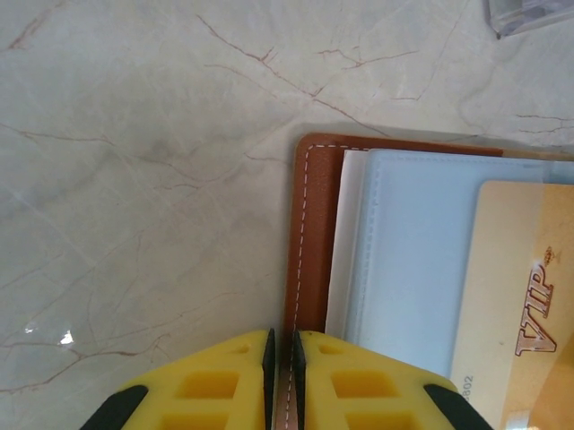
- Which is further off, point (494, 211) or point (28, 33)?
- point (494, 211)
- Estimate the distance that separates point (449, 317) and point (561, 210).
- 0.044 m
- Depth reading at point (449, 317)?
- 0.095 m
